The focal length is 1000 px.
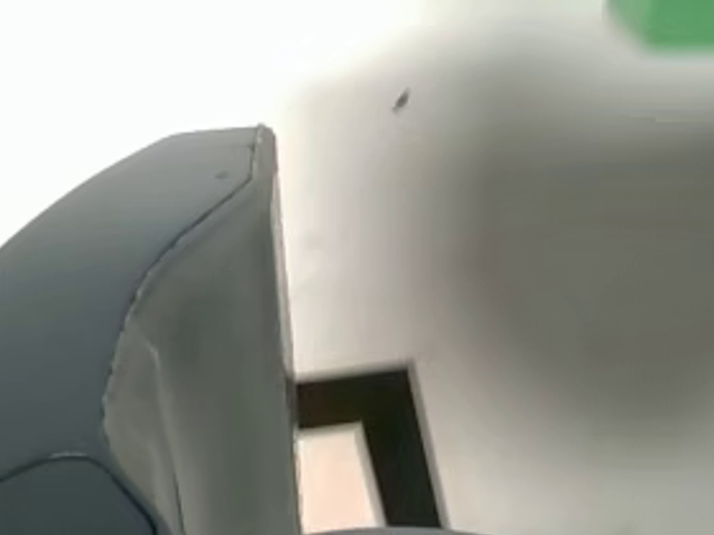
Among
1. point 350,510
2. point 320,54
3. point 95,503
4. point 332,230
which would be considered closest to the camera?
point 95,503

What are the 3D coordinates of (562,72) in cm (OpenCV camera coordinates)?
(4.6, -4.4, 22.8)

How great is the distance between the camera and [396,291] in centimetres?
25.5

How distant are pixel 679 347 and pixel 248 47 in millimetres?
131

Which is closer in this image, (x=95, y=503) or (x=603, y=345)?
(x=95, y=503)

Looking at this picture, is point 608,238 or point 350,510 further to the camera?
point 350,510

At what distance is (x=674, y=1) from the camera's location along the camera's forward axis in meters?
0.182

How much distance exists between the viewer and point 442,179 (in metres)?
0.241

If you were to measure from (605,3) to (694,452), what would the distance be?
0.124 metres

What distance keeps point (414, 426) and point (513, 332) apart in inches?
1.54

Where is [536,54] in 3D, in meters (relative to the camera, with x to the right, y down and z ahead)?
(0.040, -0.048, 0.226)

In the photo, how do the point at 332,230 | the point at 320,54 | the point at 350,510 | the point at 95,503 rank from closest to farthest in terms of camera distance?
1. the point at 95,503
2. the point at 320,54
3. the point at 332,230
4. the point at 350,510

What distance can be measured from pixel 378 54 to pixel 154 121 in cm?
5.6

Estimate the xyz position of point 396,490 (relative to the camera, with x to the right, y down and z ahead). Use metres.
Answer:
(0.011, 0.063, 0.285)

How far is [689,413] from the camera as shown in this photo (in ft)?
0.880

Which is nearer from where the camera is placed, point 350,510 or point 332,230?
point 332,230

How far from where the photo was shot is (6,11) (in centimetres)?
22.6

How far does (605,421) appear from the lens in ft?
0.887

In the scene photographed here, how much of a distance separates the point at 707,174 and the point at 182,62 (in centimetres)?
12.5

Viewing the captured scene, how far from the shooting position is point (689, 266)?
24.9 cm

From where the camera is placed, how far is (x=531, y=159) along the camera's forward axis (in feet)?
0.779

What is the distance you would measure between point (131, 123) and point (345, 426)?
0.101 metres

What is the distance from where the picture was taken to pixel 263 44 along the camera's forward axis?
8.96 inches
